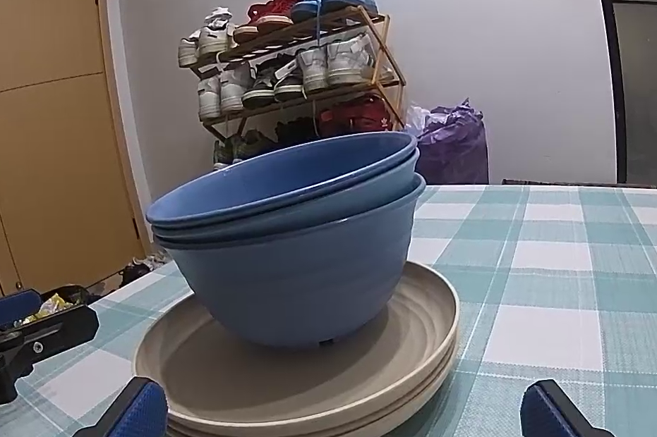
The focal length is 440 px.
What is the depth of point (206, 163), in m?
1.85
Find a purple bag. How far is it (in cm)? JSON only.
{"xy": [451, 142], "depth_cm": 100.8}
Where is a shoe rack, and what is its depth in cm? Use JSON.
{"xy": [388, 75], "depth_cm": 122.8}
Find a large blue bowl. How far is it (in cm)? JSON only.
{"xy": [380, 190], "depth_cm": 20.1}
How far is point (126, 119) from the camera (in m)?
1.96
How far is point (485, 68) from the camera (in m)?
1.16
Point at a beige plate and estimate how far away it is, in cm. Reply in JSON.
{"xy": [224, 384], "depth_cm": 23.6}
